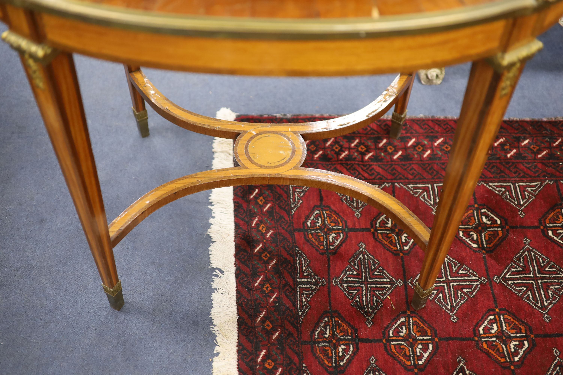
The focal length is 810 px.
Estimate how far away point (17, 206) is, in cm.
181.0
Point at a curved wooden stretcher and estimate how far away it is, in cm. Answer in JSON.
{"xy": [269, 160], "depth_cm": 173.6}
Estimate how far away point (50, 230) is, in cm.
176.6
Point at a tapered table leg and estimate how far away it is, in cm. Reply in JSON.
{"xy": [470, 152], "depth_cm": 133.0}
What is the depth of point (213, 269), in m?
1.70
